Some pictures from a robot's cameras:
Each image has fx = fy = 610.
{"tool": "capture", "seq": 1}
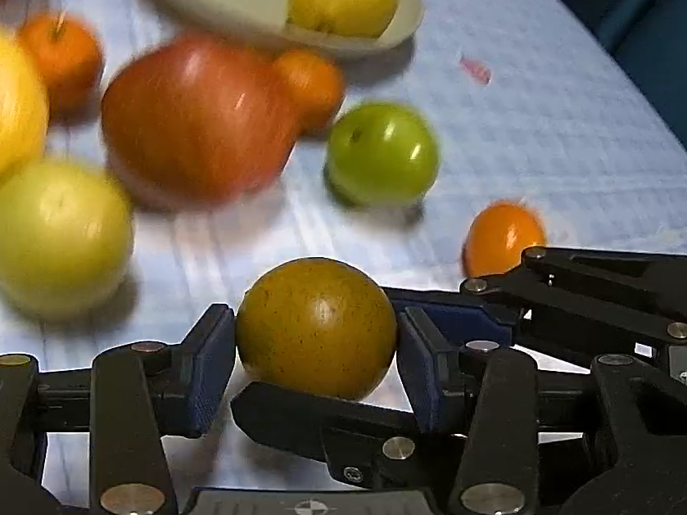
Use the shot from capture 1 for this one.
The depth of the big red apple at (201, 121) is 0.186 meters.
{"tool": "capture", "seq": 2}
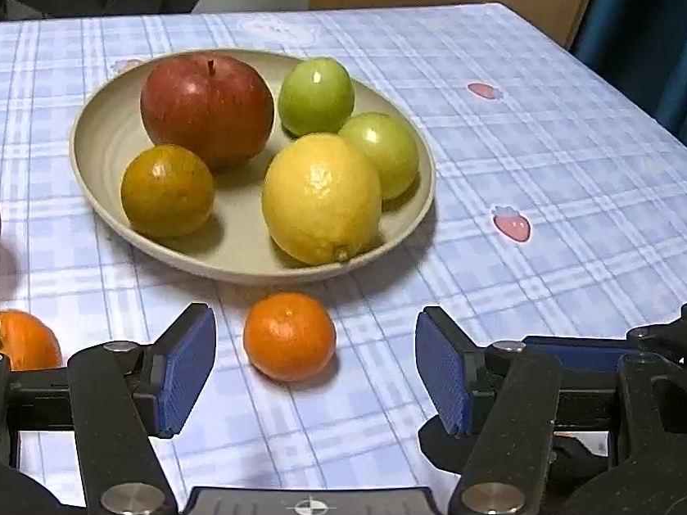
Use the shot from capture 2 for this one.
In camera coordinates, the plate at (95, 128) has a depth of 0.323 meters.
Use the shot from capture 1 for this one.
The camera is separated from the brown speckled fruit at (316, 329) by 0.136 meters.
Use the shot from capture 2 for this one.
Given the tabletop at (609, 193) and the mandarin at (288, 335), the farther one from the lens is the tabletop.
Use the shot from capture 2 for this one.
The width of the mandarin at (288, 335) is 0.037 meters.
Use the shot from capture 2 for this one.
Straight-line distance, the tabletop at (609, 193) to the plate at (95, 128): 0.334 meters.
